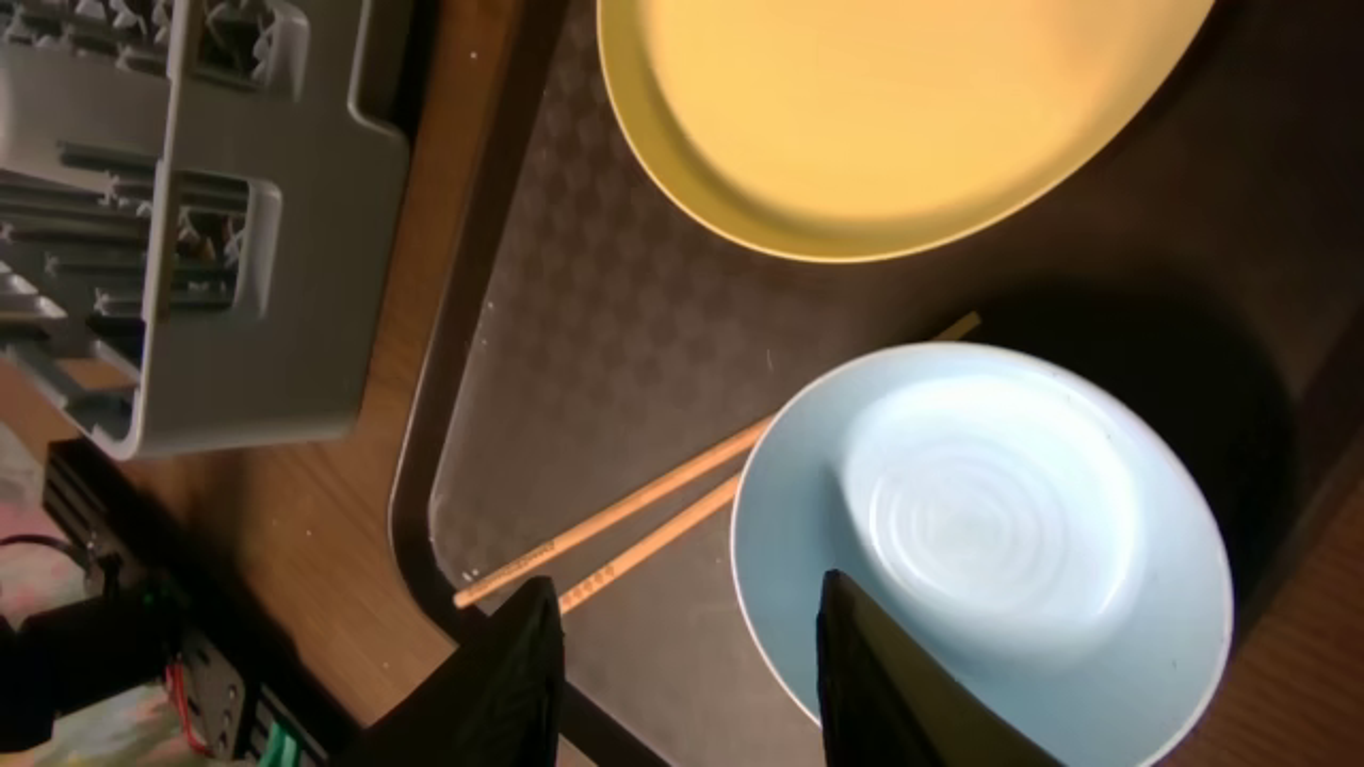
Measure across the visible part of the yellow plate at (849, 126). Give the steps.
Physical size ≈ 15.4 cm
Edge pixels: (625, 131), (1117, 131)
Apparent size = 1117 - 625 = 492 px
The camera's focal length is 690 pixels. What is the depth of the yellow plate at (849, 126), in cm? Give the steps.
Depth = focal length · physical size / apparent size = 690 · 15.4 / 492 = 21.6 cm
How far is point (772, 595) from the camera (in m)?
0.212
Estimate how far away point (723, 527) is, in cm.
26.2
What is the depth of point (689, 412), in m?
0.266
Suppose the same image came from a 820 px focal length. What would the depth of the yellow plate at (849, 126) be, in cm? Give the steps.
Depth = focal length · physical size / apparent size = 820 · 15.4 / 492 = 25.7 cm
